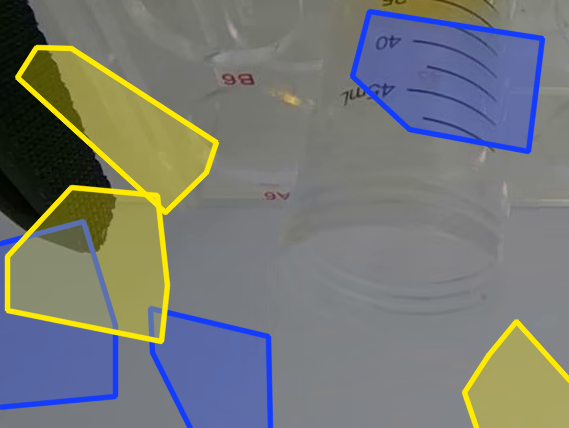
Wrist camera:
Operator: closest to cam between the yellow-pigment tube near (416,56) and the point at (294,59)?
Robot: Looks like the yellow-pigment tube near (416,56).
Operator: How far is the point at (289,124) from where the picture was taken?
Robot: Approximately 26.6 cm.
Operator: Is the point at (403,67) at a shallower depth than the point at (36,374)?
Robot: yes
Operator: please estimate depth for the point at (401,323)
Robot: The depth is 26.6 cm.
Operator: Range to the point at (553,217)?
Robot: It's roughly 27.6 cm from the lens.
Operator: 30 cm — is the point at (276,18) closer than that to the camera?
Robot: yes
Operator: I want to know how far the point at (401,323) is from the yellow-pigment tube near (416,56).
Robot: Straight line: 17.7 cm.
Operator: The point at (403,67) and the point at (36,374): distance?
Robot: Straight line: 22.3 cm.
